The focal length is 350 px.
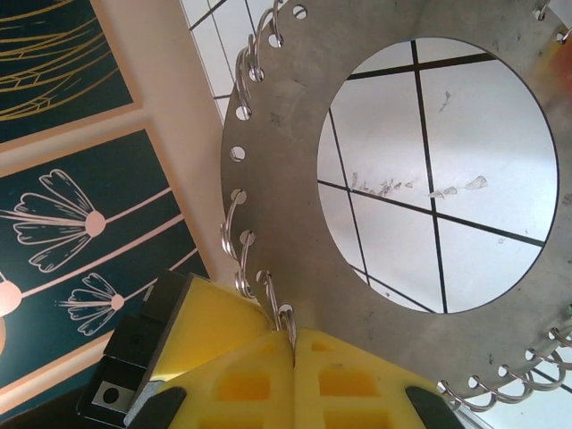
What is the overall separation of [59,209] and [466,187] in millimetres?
571

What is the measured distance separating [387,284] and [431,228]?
0.106 metres

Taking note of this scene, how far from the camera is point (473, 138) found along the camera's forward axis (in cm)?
19.8

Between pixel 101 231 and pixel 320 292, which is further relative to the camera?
pixel 101 231

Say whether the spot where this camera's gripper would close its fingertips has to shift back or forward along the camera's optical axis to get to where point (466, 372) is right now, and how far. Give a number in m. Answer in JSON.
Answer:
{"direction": "forward", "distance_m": 0.036}

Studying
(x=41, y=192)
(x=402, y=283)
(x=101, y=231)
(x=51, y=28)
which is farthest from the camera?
(x=101, y=231)

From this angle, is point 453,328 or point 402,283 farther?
point 402,283

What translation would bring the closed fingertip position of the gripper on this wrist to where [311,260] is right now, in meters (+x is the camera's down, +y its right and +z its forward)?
(-0.021, 0.006, 0.015)

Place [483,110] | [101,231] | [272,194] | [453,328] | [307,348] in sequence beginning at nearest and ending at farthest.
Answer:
[307,348]
[272,194]
[453,328]
[483,110]
[101,231]

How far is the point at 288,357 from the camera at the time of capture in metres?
0.074

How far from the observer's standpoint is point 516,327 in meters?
0.135

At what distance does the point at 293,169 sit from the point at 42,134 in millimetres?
557

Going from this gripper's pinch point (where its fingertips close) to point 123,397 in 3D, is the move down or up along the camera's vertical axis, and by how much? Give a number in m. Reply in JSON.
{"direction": "down", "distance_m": 0.042}

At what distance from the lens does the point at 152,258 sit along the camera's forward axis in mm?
632

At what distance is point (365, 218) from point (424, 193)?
86mm

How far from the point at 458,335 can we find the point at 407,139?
0.150m

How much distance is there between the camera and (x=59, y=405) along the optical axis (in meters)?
0.194

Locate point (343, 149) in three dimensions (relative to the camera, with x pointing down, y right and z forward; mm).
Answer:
(-60, 51, 311)

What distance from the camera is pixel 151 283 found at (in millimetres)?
641

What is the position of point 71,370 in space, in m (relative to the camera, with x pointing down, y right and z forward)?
(0.268, -0.378, 0.615)

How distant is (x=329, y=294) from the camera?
112mm

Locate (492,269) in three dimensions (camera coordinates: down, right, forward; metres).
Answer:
(0.033, 0.133, 0.226)

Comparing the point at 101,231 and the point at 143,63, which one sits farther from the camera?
the point at 101,231

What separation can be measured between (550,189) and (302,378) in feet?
0.568

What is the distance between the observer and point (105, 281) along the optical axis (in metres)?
0.604

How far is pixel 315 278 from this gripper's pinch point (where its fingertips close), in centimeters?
2.4

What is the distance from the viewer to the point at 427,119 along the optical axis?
0.219 meters
